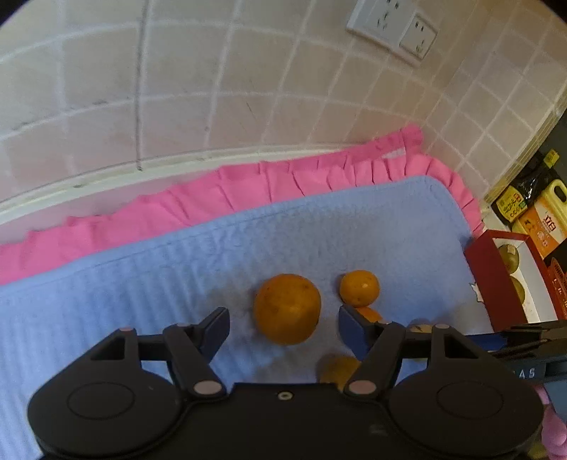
Q1. 6 inches: is the smaller orange at column 360, row 288 farther than that from the camera?
A1. yes

Q2. The large orange at column 287, row 309 is how far from the camera? Roughly is fine.
A2. about 7 inches

Q3. The large orange at column 287, row 309 to the smaller orange at column 360, row 288, how far? Roughly is fine.
A3. about 3 inches

Q4. Not the pixel distance, the real one: how far is point column 131, row 230 from point column 192, row 352? Roughly is fine.
A4. about 7 inches

Q5. depth of point column 338, row 230
Roughly is fine.
A5. about 12 inches

